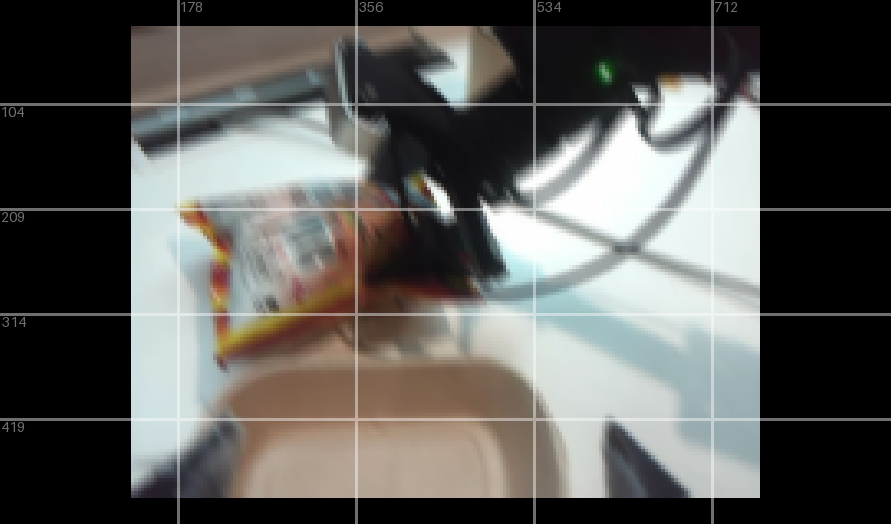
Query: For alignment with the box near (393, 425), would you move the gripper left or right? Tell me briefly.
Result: That's left.
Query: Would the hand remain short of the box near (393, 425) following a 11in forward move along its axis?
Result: no
